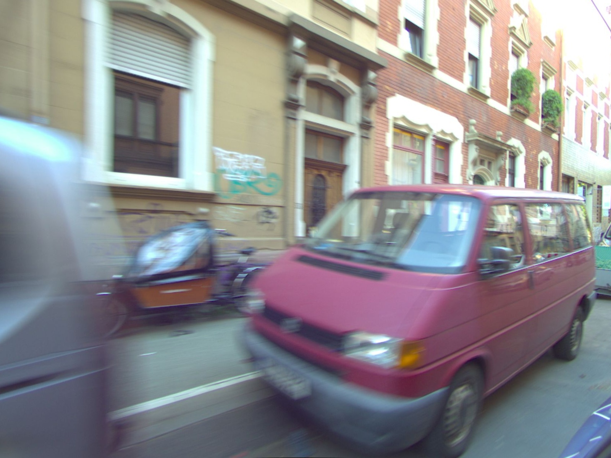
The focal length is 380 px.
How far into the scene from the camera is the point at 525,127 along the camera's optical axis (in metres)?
13.5

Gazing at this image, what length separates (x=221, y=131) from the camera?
5620mm

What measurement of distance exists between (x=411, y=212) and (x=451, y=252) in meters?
1.63

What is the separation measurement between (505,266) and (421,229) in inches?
34.3

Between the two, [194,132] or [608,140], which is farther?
[608,140]

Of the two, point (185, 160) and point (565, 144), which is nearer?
point (185, 160)

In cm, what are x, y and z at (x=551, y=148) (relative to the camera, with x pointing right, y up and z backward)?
(988, 312, -1542)

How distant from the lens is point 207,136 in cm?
544

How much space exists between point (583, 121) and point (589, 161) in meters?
2.02

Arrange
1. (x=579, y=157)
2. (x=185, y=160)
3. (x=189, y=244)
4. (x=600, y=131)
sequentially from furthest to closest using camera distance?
(x=600, y=131) > (x=579, y=157) > (x=185, y=160) > (x=189, y=244)

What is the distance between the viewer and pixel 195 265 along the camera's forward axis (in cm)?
514

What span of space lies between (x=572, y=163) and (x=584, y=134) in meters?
2.44

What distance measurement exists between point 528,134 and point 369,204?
13.0 metres

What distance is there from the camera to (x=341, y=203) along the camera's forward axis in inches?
154

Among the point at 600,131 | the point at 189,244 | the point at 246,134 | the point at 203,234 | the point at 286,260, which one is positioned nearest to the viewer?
the point at 286,260

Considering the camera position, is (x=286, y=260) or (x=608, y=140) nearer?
(x=286, y=260)

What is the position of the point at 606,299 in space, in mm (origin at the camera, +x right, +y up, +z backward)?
(6376, -1439, -8173)

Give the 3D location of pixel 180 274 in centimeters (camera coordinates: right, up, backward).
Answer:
(-149, -52, -449)

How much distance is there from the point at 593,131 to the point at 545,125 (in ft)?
24.5

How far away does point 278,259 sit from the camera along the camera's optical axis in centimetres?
339

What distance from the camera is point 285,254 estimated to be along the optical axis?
11.1 feet

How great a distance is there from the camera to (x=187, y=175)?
556 centimetres

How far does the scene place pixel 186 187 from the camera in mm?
5227
